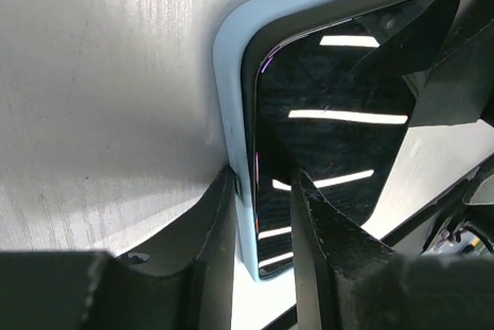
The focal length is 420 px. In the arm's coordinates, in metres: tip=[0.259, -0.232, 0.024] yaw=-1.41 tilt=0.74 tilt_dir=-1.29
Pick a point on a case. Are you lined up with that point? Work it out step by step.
Case: at (230, 72)
Going straight down, the gripper lands at: (265, 178)
Gap right in the picture ≈ -0.010 m
Gap up in the picture ≈ 0.054 m
Picture right, in the arm's axes = (cos(yaw), sin(yaw)) = (cos(-1.41), sin(-1.41)) = (0.160, -0.987)
Picture up, in the arm's axes = (-sin(yaw), cos(yaw)) = (0.987, 0.160)
Move = gap right × picture right + gap up × picture up = -0.010 × (0.160, -0.987) + 0.054 × (0.987, 0.160) = (0.052, 0.019) m
Goal = tip + move = (0.259, -0.232) + (0.052, 0.019) = (0.311, -0.213) m
Length of the move = √(0.052² + 0.019²) = 0.055 m
Lined up (within 0.02 m)? 0.055 ≥ 0.02, so no
